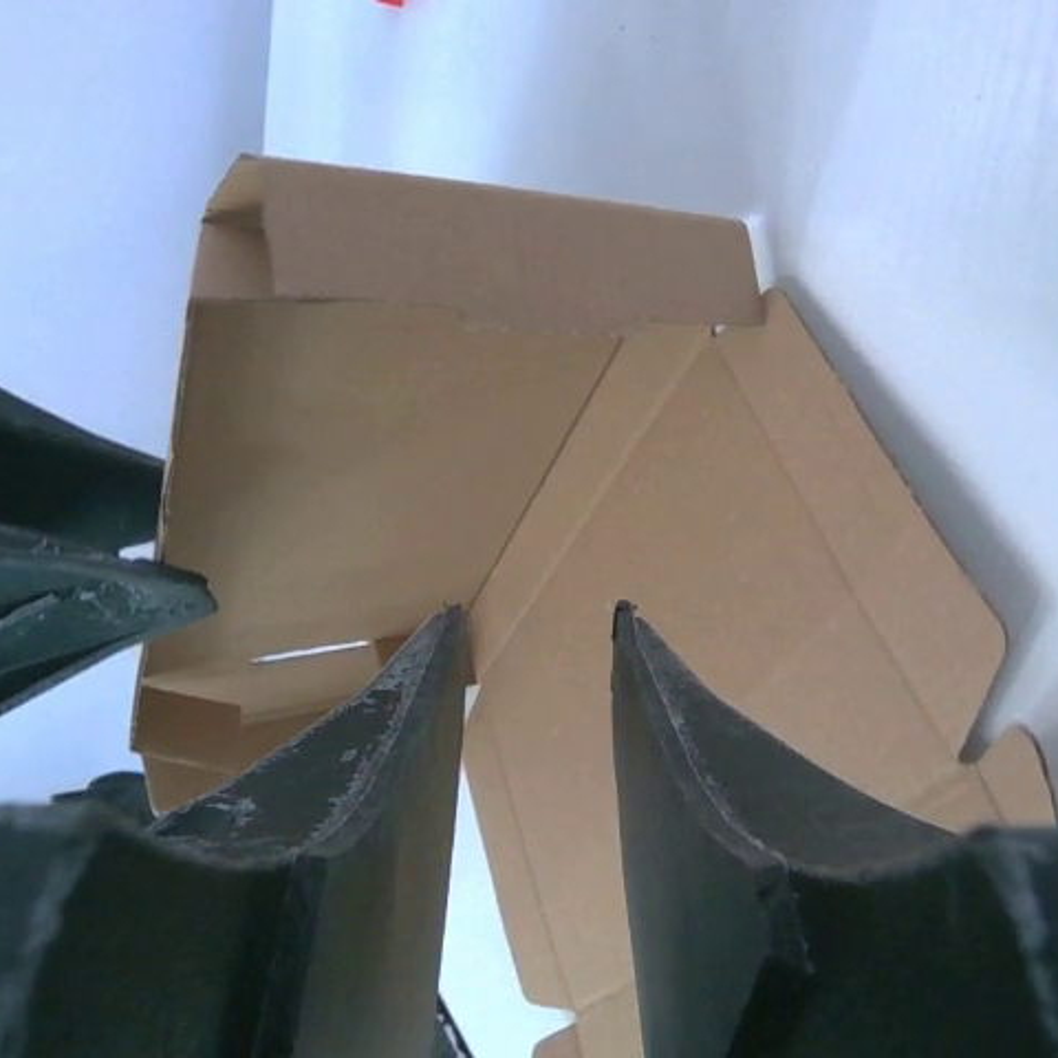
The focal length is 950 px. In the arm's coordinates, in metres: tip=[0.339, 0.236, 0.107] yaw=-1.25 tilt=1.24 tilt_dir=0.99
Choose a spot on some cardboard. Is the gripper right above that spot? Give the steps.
Cardboard: at (516, 419)
Where the gripper would land: (958, 596)
Error right in the image ≈ -0.133 m
Error up in the image ≈ 0.042 m
Image right, in the arm's axes = (cos(yaw), sin(yaw)) = (cos(-1.25), sin(-1.25)) = (0.315, -0.949)
Image up, in the arm's axes = (-sin(yaw), cos(yaw)) = (0.949, 0.315)
Move = error right · image right + error up · image up = -0.133 · (0.315, -0.949) + 0.042 · (0.949, 0.315) = (-0.002, 0.139) m
New position = tip + move = (0.339, 0.236) + (-0.002, 0.139) = (0.337, 0.375) m
Length of the move = √((-0.002)² + 0.139²) = 0.139 m
Lined up (within 0.02 m)? 0.139 ≥ 0.02, so no
